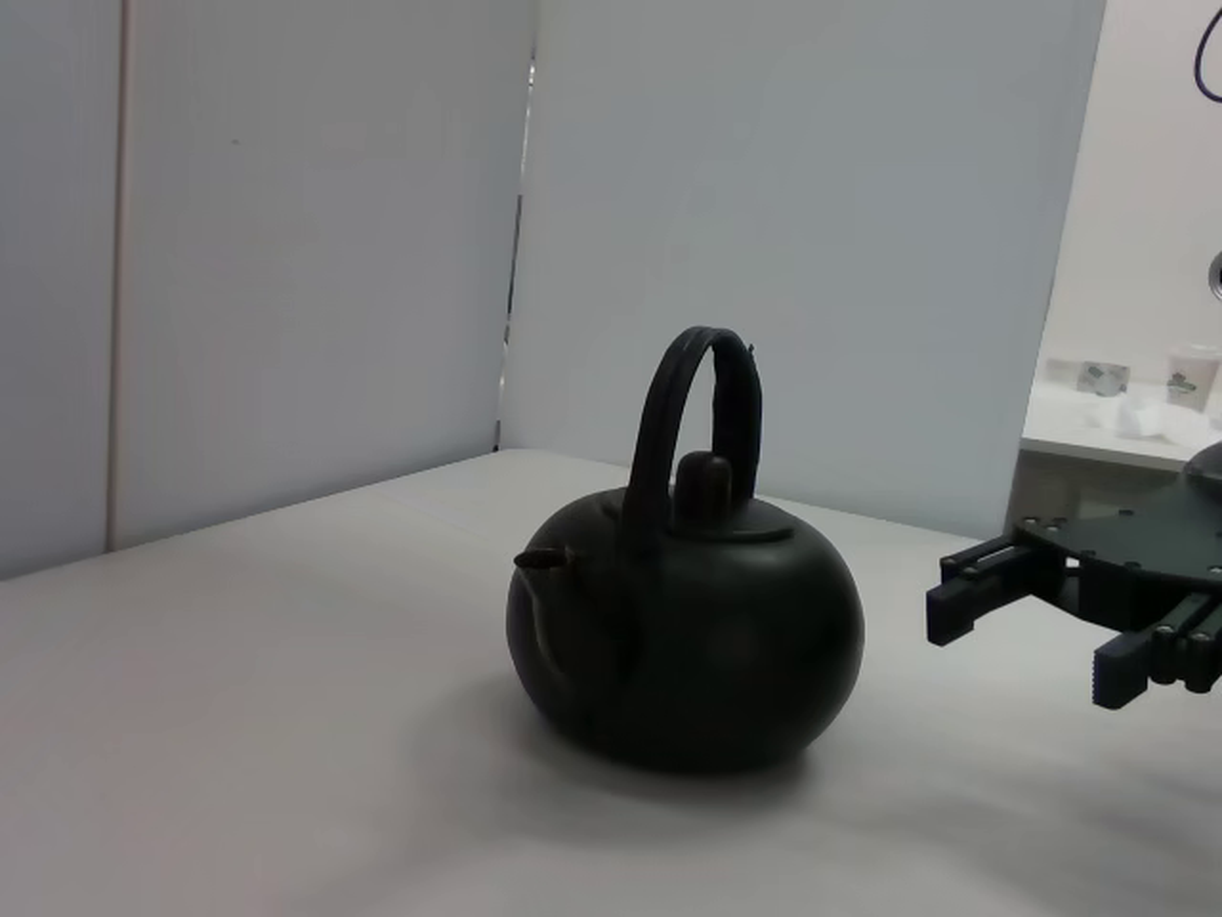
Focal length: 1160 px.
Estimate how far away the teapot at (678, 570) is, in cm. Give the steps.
Actual span: about 11.5 cm
Edges: (509, 646), (797, 518)
Span in the image = sqrt((797 - 509)^2 + (646 - 518)^2) = 315 px
Depth = focal length * actual span / span in the image = 1160 * 11.5 / 315 = 42.3 cm
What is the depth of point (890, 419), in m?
0.85
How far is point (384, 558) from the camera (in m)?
0.63
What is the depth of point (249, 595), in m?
0.56
